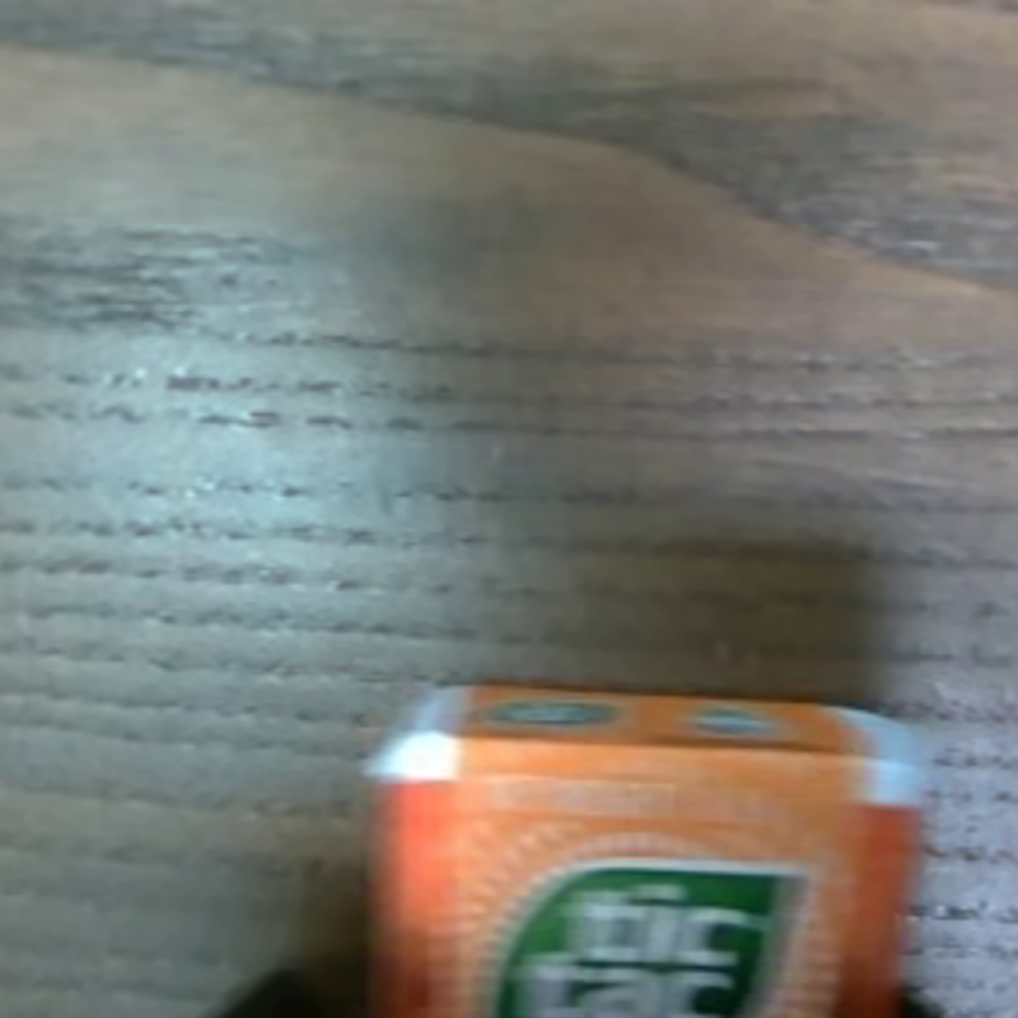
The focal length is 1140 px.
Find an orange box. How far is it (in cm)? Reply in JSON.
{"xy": [648, 844], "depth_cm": 7.8}
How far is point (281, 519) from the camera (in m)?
0.088
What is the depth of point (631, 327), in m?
0.085
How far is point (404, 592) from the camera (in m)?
0.089
